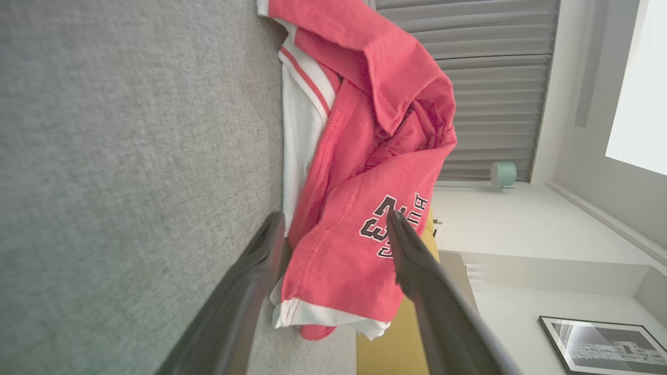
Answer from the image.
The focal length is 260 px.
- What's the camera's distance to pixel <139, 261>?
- 97 millimeters
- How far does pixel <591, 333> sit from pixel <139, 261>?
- 2242 millimeters
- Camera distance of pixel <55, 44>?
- 70 millimeters
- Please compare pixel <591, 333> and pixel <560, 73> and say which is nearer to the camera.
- pixel <591, 333>
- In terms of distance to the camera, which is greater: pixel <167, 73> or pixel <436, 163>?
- pixel <436, 163>
